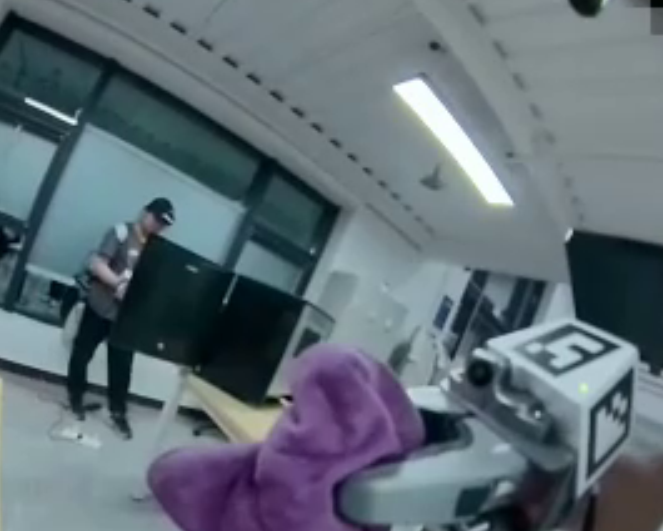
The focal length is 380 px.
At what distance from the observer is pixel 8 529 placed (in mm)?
812

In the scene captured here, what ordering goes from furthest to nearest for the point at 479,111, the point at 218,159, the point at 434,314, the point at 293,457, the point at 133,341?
the point at 434,314 → the point at 218,159 → the point at 479,111 → the point at 133,341 → the point at 293,457

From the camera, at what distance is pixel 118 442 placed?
1879mm

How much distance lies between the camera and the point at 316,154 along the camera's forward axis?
134.10 inches

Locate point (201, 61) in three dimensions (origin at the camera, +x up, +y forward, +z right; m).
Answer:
(1.575, 2.709, -0.899)

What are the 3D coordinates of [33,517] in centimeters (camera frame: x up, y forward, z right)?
(-92.0, 94.0, -113.7)

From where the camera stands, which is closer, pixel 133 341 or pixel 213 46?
pixel 133 341

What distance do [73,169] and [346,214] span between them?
2.50m

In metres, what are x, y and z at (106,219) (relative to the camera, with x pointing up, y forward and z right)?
(0.437, 2.665, -1.708)

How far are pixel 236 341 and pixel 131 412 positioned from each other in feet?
5.64

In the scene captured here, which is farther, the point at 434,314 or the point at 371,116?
the point at 434,314

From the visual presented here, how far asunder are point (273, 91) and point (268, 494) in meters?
3.25

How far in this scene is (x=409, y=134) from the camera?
2903mm

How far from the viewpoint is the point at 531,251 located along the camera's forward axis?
3.61 m

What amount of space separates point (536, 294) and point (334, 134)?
6.18m

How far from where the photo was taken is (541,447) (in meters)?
0.17

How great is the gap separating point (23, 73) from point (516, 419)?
3460 mm

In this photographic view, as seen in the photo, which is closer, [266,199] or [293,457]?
[293,457]

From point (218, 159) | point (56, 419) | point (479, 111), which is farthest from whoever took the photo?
point (218, 159)

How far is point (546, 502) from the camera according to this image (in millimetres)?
163

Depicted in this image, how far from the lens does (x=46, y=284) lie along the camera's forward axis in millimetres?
2364

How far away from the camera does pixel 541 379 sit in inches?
7.51

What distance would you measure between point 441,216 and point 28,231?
11.932 feet
